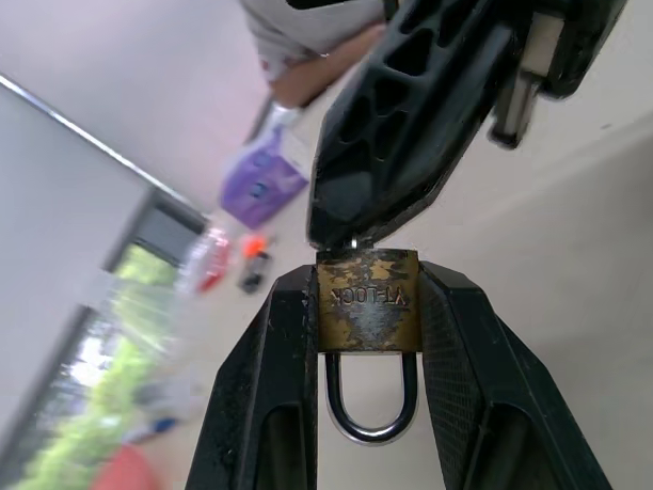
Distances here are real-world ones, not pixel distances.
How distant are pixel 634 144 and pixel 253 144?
0.46 metres

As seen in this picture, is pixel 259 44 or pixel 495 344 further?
pixel 259 44

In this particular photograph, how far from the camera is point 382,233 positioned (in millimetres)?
97

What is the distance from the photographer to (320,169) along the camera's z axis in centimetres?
9.2

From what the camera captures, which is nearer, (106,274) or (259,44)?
(106,274)

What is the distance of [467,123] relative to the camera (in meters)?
0.09

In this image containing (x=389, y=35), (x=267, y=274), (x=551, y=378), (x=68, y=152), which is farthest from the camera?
(x=68, y=152)

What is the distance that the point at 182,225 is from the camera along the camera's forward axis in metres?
1.04

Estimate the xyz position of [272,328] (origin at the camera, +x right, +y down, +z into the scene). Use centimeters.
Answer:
(-0.9, 1.4, 7.0)

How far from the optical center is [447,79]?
0.284 feet

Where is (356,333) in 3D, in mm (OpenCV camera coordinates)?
(7, 19, 92)

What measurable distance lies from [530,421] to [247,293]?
0.46m

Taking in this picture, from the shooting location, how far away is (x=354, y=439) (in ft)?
0.31

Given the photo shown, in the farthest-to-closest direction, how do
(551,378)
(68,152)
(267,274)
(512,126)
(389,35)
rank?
(68,152)
(267,274)
(512,126)
(389,35)
(551,378)

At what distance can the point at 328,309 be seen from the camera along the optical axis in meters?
0.09

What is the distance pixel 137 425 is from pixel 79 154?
2.230ft

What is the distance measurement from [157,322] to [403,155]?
0.50 meters

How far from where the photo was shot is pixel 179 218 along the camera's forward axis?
3.388ft

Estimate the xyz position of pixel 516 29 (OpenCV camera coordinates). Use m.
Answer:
(0.043, -0.049, 0.094)

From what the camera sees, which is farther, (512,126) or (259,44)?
(259,44)

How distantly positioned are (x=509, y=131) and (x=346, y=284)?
0.07m

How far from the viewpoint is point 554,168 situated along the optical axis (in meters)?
0.26

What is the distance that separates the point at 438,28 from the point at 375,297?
0.06m
